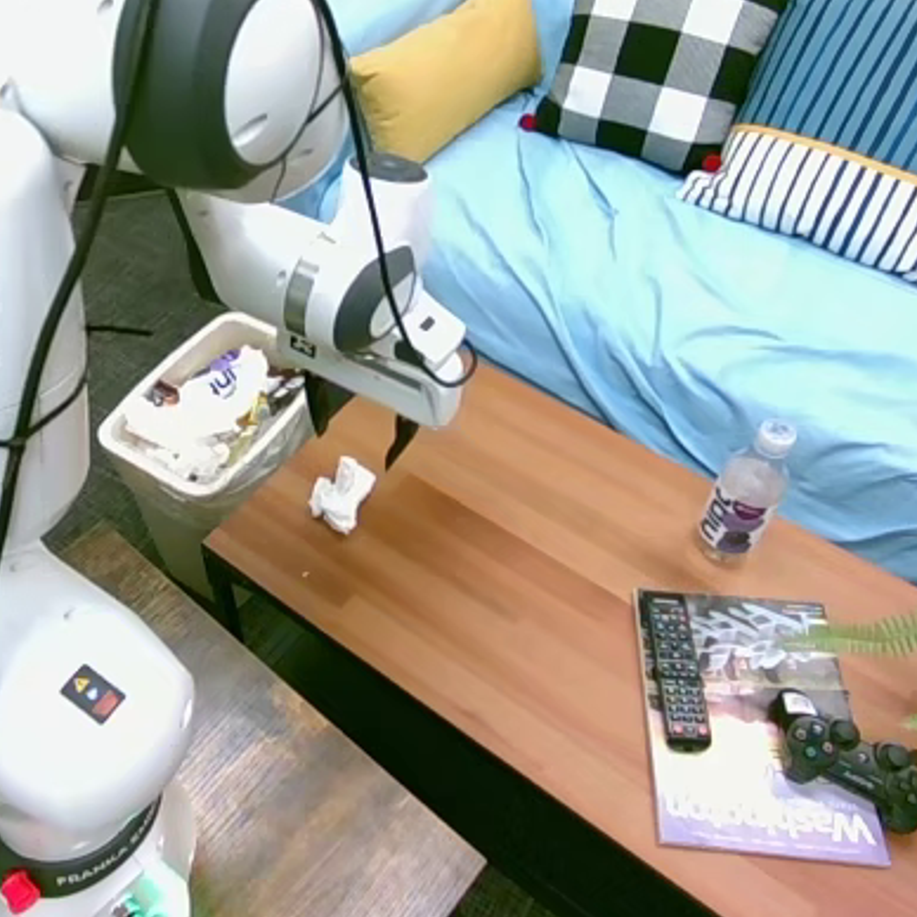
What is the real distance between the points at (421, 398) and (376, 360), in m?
0.058
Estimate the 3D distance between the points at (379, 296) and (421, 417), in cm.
20.6
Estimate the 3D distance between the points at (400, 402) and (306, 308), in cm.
20.8
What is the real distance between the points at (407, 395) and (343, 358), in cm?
7.6
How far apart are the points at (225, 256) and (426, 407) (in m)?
0.261
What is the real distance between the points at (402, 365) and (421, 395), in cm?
4.2
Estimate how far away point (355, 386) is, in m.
0.936
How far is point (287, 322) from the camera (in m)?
0.766
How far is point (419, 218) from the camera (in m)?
0.788
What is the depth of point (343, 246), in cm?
74.0
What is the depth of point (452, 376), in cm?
87.7
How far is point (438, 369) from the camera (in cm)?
86.5
